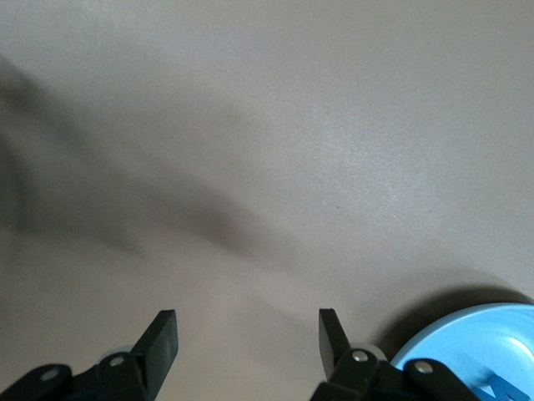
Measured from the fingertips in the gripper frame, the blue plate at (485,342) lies 18.7 cm to the right, 6.5 cm down and 8.6 cm forward.
